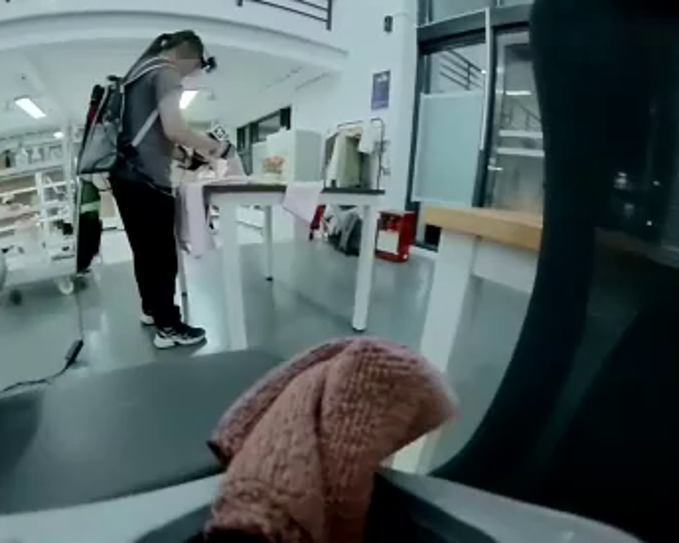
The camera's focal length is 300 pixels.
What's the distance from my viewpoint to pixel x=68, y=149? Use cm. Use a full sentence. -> Pixel x=68, y=149 is at a depth of 231.8 cm.
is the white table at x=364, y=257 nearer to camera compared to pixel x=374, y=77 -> yep
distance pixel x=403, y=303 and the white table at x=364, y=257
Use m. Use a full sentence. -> The segment joining pixel x=403, y=303 and the white table at x=364, y=257 has a length of 0.707 m.
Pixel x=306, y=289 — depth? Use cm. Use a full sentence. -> The camera sees pixel x=306, y=289 at a depth of 220.4 cm.
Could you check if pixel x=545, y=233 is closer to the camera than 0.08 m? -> nope
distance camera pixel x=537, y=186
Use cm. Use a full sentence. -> Pixel x=537, y=186 has a depth from the camera of 246.9 cm.
